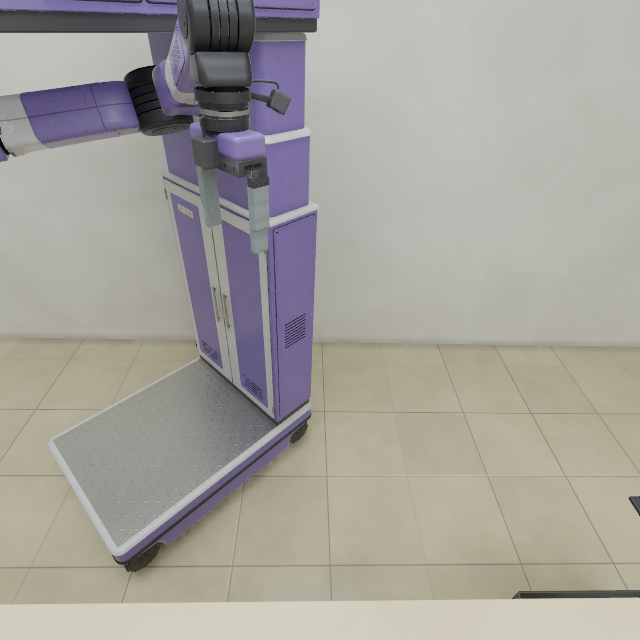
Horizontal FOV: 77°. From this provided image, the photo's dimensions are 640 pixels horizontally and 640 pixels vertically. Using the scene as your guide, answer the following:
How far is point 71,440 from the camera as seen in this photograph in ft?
4.38

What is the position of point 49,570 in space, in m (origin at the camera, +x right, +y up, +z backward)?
(-0.809, -0.749, -1.197)

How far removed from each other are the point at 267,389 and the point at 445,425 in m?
0.81

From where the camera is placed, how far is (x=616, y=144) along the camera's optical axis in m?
1.50

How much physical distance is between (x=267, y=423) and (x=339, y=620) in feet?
3.06

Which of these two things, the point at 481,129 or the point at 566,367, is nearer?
the point at 481,129

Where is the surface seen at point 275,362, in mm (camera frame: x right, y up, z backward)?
(-135, -129, -1214)

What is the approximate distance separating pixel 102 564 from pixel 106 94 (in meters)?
1.28

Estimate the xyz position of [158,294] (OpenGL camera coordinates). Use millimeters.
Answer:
(-751, 119, -1864)

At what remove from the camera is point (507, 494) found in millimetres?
1443

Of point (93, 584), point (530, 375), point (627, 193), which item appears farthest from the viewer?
point (530, 375)

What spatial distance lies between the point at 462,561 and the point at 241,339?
38.94 inches

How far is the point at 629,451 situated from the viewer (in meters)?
1.61

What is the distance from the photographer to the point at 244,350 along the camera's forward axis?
1.31 metres

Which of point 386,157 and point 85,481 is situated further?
point 386,157

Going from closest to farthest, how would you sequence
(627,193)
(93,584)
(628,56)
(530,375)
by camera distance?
(93,584) → (628,56) → (627,193) → (530,375)

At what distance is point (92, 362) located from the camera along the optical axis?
1.89 meters

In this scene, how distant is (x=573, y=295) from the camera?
1.92m

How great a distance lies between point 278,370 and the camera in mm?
1245

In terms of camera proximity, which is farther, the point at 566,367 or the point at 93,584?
the point at 566,367

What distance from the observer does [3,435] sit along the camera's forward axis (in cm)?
155.8

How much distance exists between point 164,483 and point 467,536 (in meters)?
0.99

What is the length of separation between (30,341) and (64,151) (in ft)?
3.35
